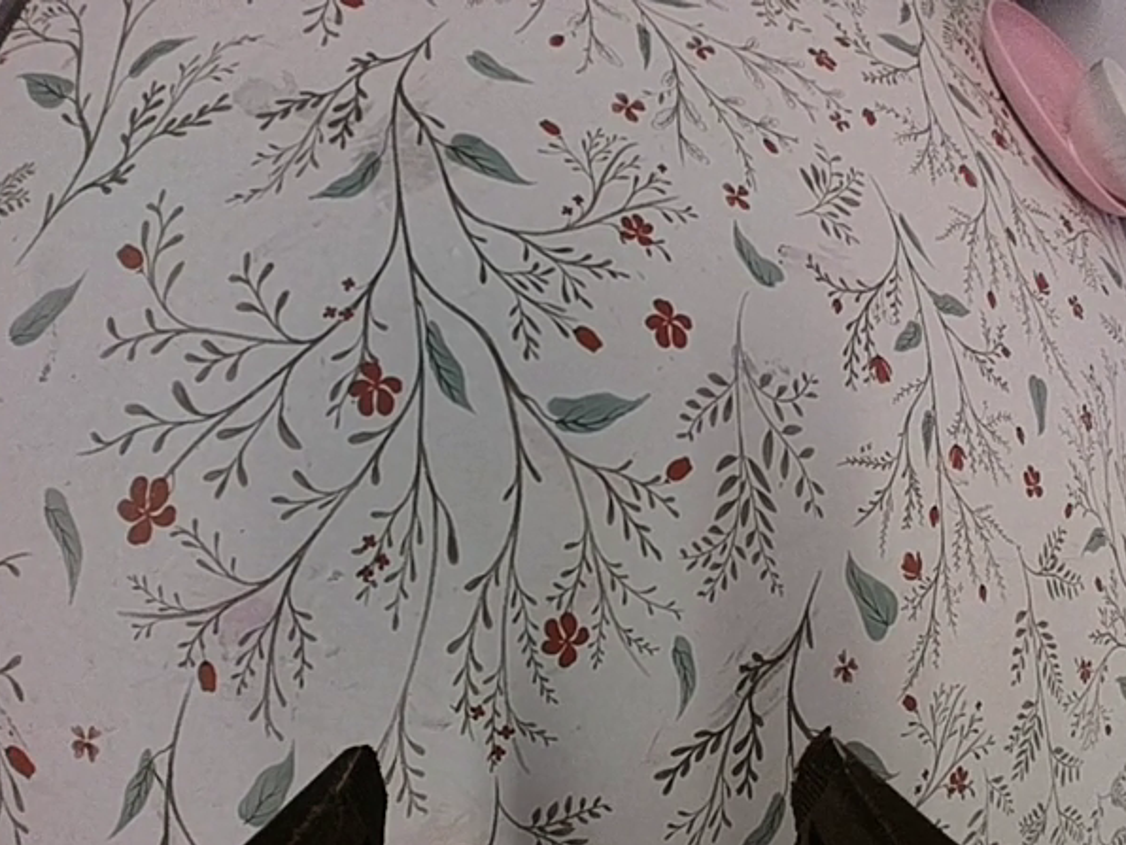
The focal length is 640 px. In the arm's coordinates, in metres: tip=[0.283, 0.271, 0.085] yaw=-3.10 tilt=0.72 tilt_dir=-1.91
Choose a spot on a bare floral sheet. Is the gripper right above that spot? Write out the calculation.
Bare floral sheet: pixel (569, 405)
Spot straight below the gripper: (501, 702)
Error right in the image ≈ 0.021 m
Error up in the image ≈ 0.086 m
Image right, in the arm's axes = (cos(yaw), sin(yaw)) = (cos(-3.10), sin(-3.10)) = (-0.999, -0.042)
Image up, in the arm's axes = (-sin(yaw), cos(yaw)) = (0.042, -0.999)
Move = error right · image right + error up · image up = 0.021 · (-0.999, -0.042) + 0.086 · (0.042, -0.999) = (-0.017, -0.087) m
Goal = tip + move = (0.283, 0.271) + (-0.017, -0.087) = (0.266, 0.184) m
Distance to move = √((-0.017)² + (-0.087)²) = 0.089 m
Lined up (within 0.02 m)? 0.089 ≥ 0.02, so no
